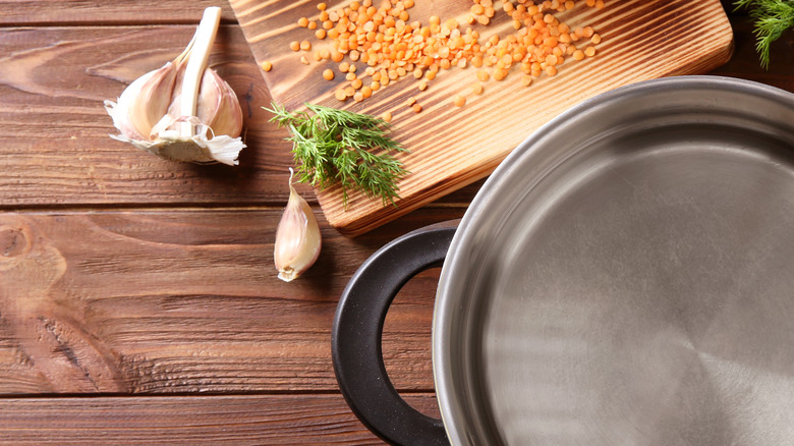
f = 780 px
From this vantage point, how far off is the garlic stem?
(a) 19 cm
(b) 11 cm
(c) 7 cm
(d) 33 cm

d

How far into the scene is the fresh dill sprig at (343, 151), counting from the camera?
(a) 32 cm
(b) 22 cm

a

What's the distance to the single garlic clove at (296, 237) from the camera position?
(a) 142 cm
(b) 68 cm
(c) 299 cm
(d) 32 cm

d

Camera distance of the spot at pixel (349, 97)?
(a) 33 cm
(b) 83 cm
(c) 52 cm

a

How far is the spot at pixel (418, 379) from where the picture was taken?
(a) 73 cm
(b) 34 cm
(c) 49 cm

b

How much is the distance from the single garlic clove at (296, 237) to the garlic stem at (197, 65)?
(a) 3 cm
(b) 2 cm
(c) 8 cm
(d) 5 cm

c

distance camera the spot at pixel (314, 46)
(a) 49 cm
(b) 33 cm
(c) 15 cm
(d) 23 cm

b

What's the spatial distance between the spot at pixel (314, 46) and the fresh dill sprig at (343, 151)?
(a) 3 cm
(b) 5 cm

b

